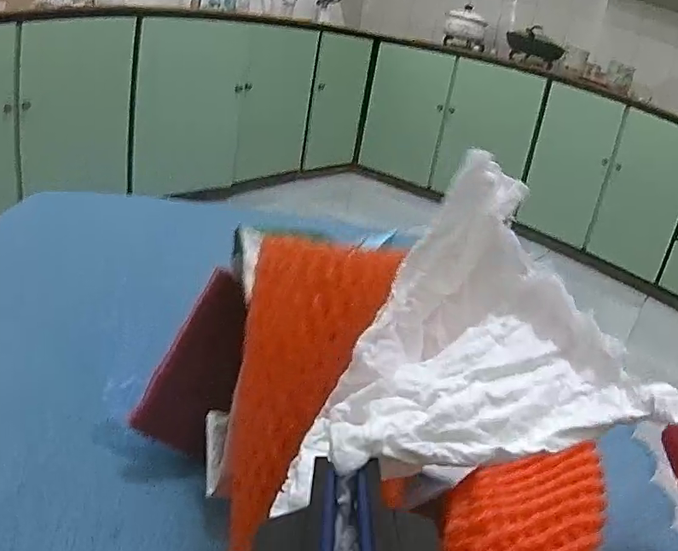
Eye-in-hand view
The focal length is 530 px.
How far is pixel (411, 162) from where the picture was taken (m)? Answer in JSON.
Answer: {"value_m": 2.6}
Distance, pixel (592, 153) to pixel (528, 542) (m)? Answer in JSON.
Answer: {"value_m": 2.2}
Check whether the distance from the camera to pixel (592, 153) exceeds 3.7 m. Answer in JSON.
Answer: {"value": false}
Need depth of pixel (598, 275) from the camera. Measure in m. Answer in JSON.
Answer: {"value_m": 2.1}
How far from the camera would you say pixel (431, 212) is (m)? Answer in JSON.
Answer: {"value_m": 2.4}
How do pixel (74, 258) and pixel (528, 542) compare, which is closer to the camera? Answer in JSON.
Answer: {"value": "pixel (528, 542)"}
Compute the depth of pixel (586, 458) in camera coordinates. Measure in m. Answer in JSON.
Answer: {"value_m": 0.2}
